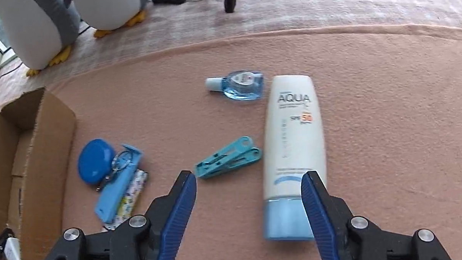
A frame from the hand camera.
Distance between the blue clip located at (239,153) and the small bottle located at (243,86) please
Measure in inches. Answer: 2.7
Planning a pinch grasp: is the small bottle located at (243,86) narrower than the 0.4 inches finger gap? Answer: Nope.
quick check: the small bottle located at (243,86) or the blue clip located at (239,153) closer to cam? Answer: blue clip
